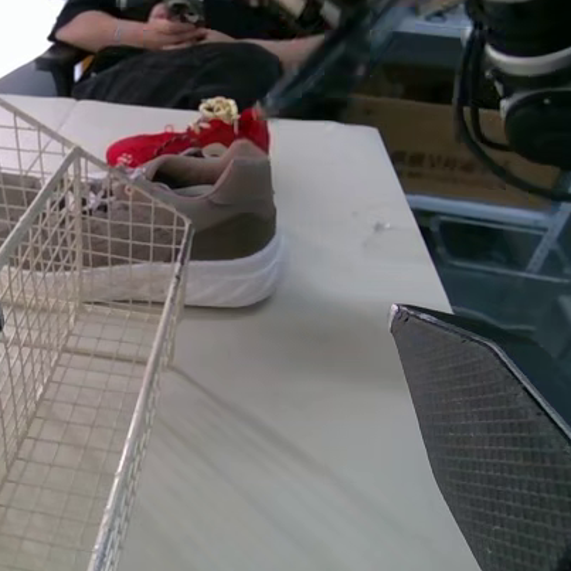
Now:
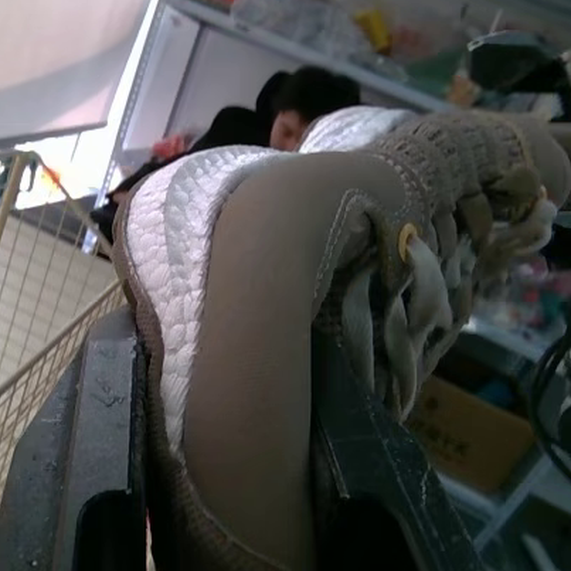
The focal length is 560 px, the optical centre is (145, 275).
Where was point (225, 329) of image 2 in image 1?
moved
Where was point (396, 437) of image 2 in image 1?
on the gripper
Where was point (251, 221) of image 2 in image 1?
moved
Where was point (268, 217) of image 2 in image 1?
moved
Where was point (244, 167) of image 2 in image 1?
moved
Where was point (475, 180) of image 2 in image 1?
moved
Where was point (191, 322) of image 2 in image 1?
moved
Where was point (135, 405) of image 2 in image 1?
on the gripper
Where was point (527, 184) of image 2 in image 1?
moved
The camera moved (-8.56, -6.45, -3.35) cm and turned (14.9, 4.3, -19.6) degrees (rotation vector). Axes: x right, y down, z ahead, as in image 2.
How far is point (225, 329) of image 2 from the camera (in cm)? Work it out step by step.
Match in image 1: it moved, so can't triangulate
Depth by eye ≈ 6.7 cm
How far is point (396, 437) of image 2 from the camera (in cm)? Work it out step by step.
Match in image 1: it moves with the camera, so can't triangulate
Depth by eye ≈ 6.2 cm
